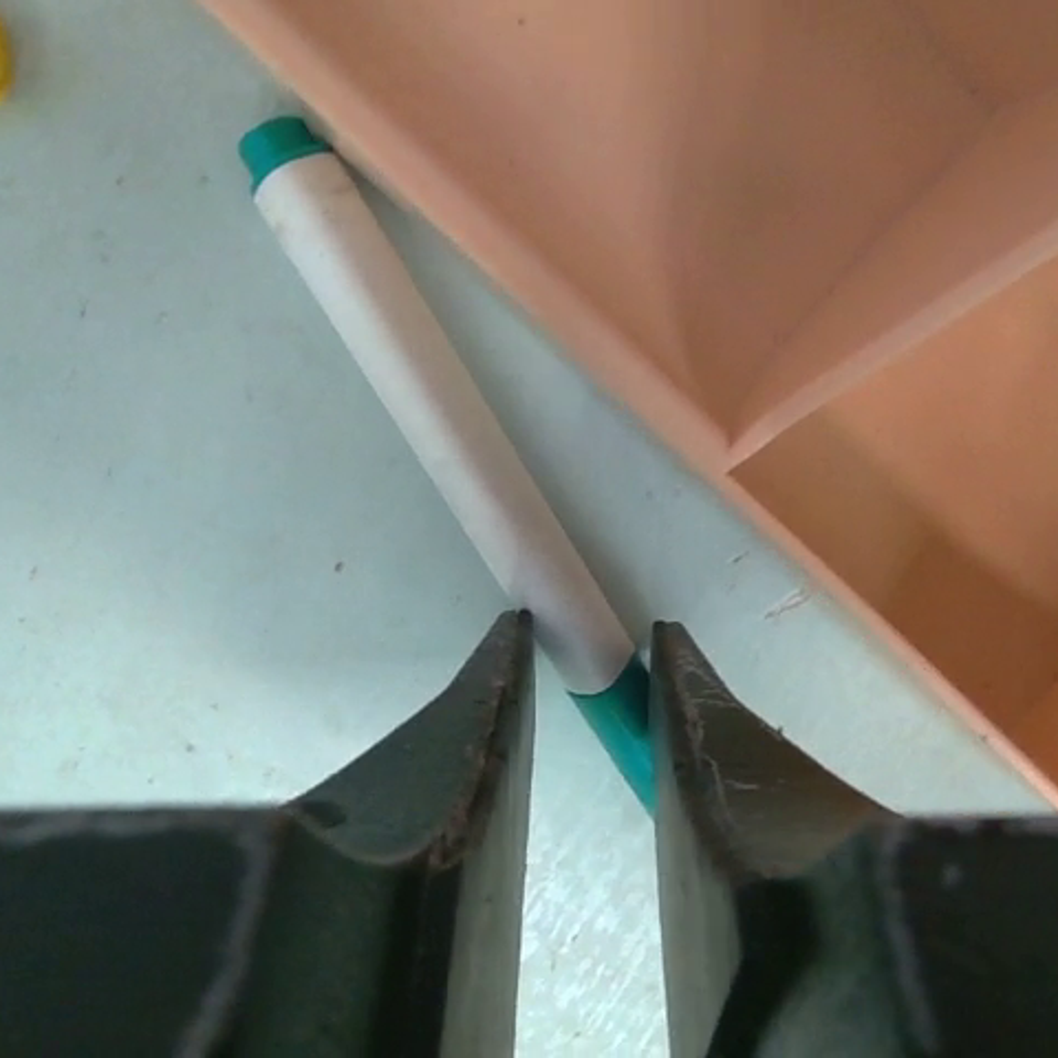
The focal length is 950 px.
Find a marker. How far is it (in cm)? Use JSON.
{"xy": [311, 203], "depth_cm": 12.9}
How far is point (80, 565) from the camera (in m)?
0.141
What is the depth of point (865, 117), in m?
0.138
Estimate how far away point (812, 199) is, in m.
0.140
